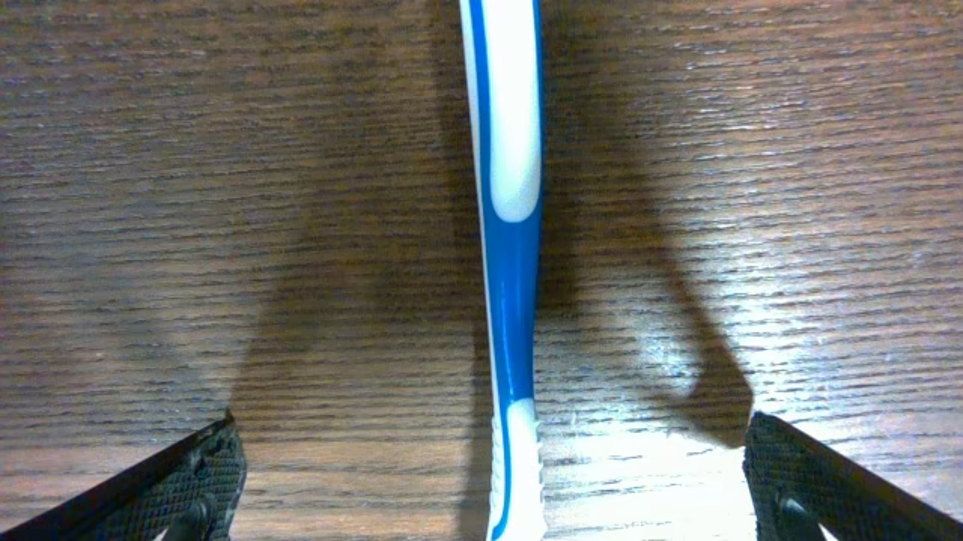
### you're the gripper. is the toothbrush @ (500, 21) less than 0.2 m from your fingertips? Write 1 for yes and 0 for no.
1

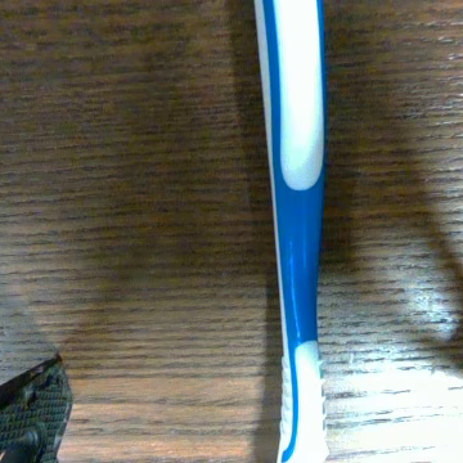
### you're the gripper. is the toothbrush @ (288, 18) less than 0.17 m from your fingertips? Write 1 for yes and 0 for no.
1

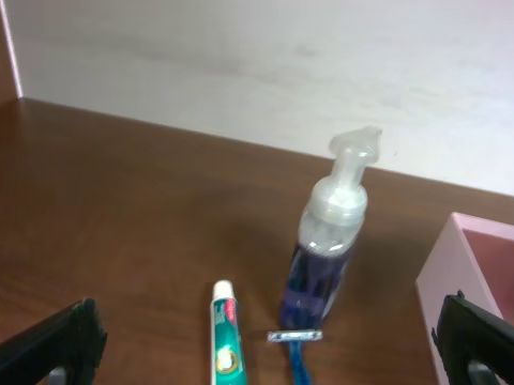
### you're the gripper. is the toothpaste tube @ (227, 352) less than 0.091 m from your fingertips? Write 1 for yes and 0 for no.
0

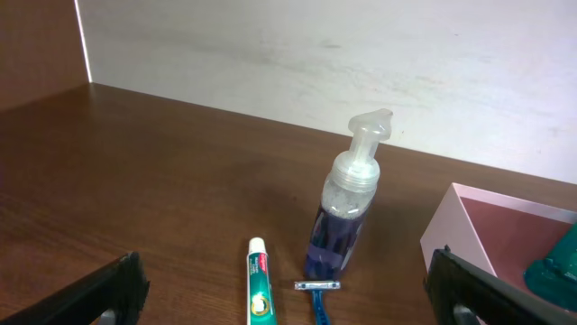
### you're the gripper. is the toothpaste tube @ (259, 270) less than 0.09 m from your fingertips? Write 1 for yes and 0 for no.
0

